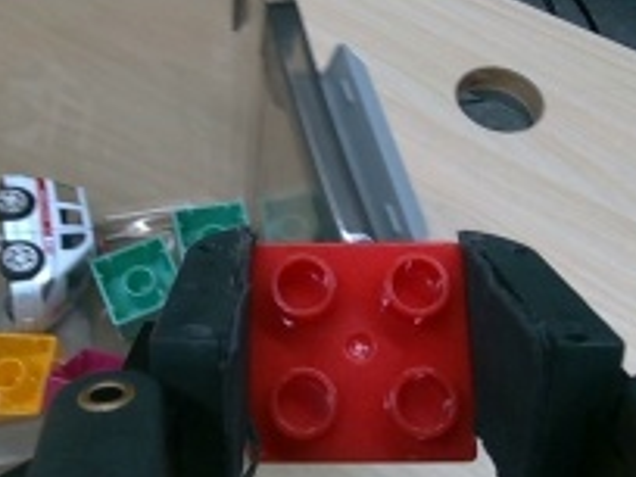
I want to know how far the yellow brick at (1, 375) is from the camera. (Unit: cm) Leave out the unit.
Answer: 25.8
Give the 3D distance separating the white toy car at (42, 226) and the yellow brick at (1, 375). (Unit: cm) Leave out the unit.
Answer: 6.0
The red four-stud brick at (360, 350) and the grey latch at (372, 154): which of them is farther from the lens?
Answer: grey latch
